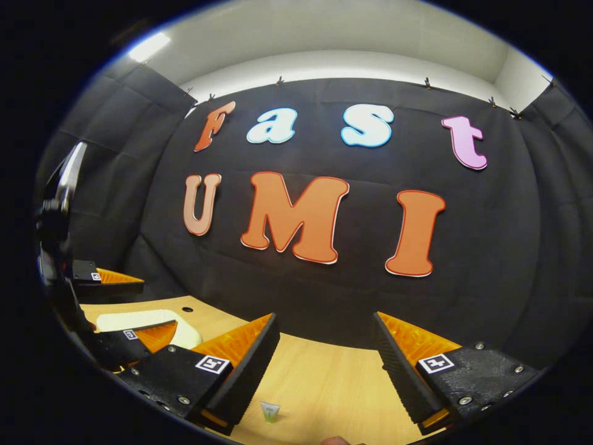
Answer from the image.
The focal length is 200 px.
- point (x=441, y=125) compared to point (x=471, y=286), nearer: point (x=471, y=286)
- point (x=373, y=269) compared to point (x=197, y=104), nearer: point (x=373, y=269)
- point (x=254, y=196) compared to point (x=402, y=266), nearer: point (x=402, y=266)
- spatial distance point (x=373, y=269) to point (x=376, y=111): 25.2in
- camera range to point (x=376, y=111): 23.1in
